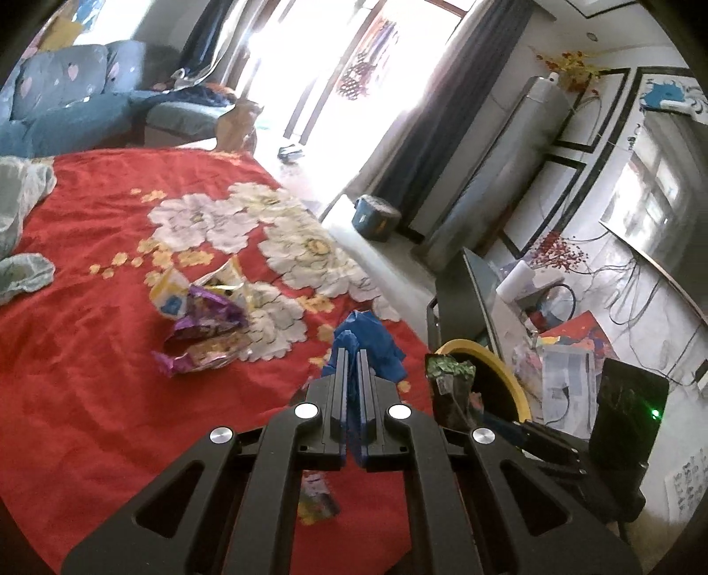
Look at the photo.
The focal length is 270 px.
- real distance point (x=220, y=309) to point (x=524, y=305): 1.3m
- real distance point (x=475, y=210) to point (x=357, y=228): 0.9m
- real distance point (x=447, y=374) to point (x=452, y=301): 1.1m
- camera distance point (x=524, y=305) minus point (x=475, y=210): -0.6m
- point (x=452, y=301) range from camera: 1.2m
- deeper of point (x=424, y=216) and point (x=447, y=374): Point (x=424, y=216)
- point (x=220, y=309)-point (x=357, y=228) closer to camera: Point (x=220, y=309)
